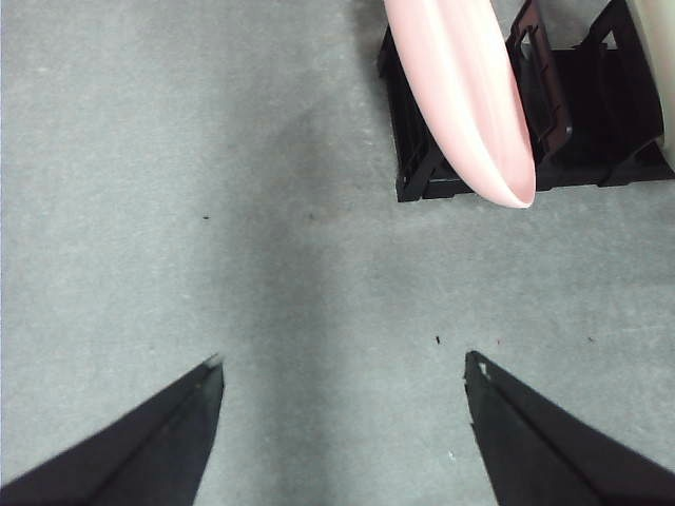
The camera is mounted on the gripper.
Q: How far from the camera would you say the desk near (212, 212) is?
A: About 33.3 cm.
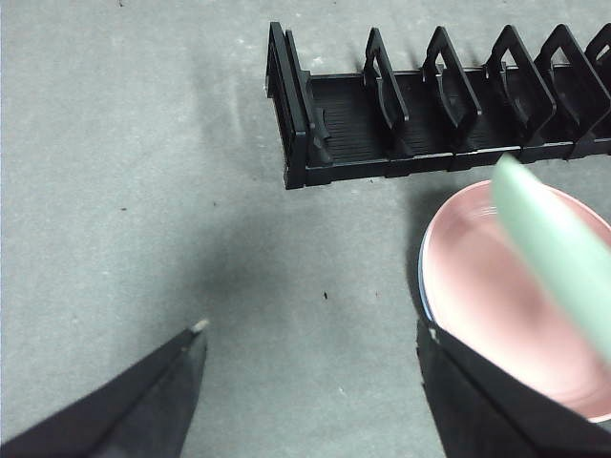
Q: How far from the camera would you say pixel (556, 176) is?
A: About 43.7 cm.
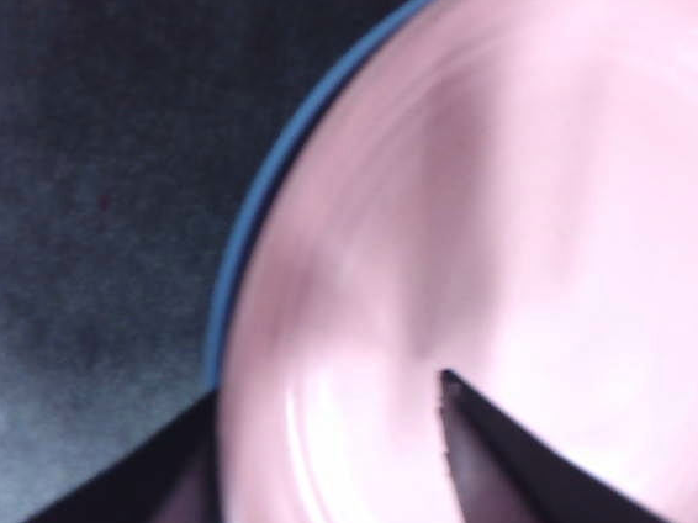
Q: How far from the camera would you say the pink plate near (493, 230) is?
A: About 12.2 cm.
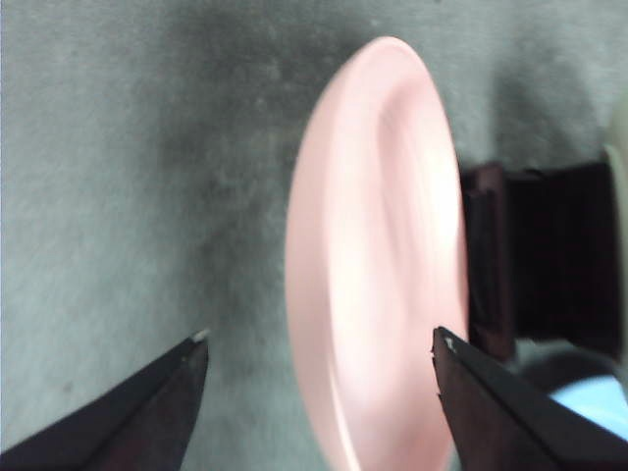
Q: How far from the camera would you say pixel (535, 201) is?
A: About 29.7 cm.
